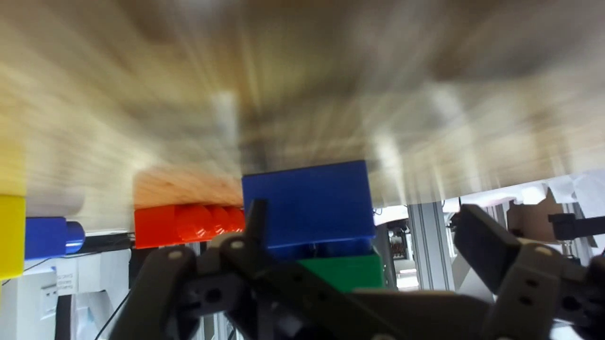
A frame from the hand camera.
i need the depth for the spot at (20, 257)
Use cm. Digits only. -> 16.4
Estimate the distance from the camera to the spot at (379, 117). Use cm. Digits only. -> 9.8
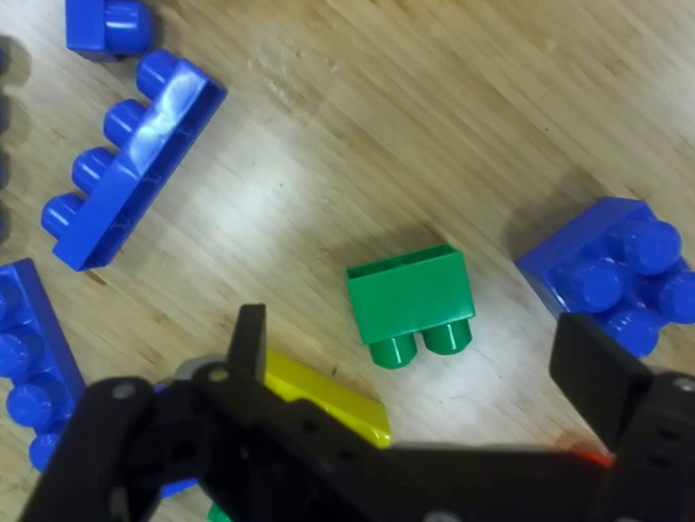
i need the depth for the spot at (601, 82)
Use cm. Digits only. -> 30.3
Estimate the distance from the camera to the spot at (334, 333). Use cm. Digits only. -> 33.1
